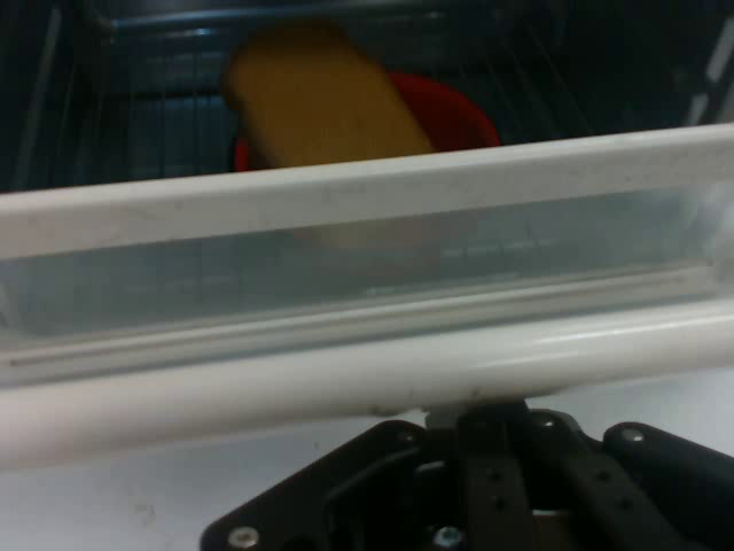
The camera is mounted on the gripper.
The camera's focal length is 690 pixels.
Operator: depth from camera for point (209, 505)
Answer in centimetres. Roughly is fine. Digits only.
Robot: 35
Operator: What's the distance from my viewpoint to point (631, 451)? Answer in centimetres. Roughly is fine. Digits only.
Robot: 13
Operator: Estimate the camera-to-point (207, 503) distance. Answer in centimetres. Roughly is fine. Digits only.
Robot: 35
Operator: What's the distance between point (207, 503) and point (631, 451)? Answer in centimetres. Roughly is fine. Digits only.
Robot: 26
